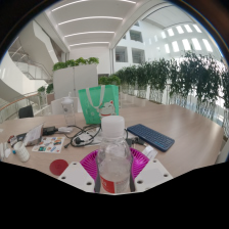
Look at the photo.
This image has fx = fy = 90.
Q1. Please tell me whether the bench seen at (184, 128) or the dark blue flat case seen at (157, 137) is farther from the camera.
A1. The bench, it's more distant.

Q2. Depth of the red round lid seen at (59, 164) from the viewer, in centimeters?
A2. Roughly 25.2 cm from the viewpoint.

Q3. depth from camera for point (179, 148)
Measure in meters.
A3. I'd estimate 0.313 m.

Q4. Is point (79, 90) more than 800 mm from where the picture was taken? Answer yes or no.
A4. No.

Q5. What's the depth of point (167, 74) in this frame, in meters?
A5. The camera is 2.089 m from point (167, 74).

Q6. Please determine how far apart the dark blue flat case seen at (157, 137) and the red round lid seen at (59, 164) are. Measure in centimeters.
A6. Best guess: 46.2 cm.

